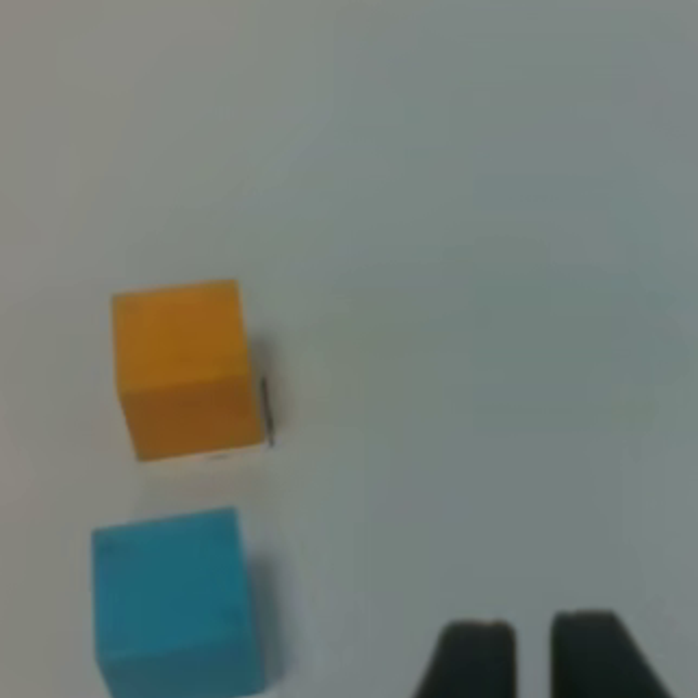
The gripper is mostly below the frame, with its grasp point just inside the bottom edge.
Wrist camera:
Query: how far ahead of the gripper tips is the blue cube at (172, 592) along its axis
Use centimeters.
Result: 21.4 centimeters
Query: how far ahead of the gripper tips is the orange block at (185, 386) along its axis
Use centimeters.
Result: 27.8 centimeters
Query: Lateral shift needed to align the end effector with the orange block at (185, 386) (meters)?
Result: 0.085 meters left
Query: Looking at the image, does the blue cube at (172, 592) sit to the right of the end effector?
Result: no
